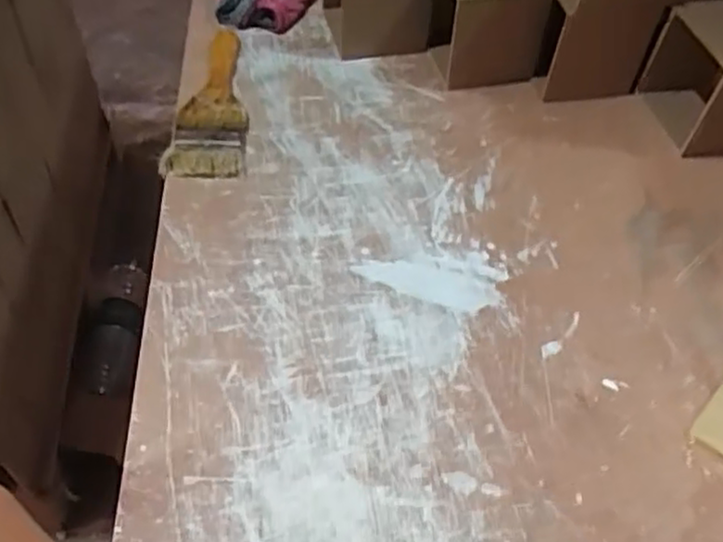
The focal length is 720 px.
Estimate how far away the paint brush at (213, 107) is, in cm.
80.6
